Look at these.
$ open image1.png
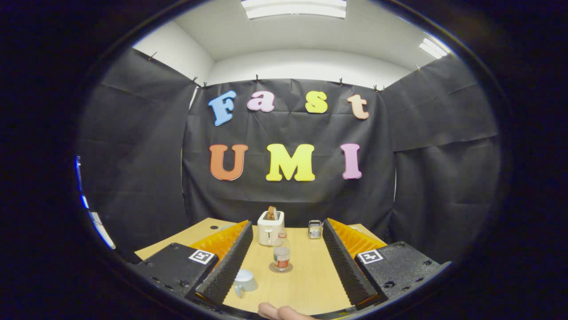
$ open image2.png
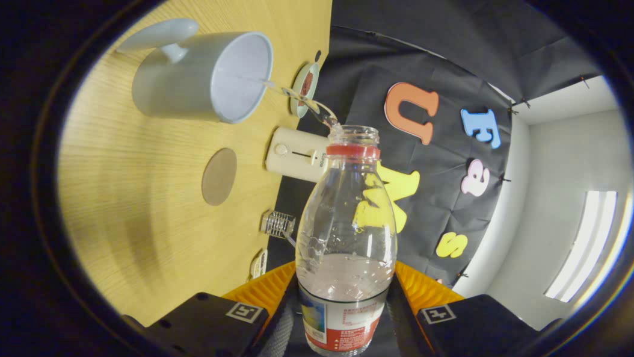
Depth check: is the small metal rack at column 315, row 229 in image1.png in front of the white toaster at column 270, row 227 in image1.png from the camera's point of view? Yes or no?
no
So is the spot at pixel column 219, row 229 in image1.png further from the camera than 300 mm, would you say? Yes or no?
yes
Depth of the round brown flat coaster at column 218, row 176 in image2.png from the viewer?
286 mm
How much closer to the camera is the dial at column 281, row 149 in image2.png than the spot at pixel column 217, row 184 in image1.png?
565 mm
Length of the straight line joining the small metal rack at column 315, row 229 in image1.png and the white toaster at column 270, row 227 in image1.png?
273 mm
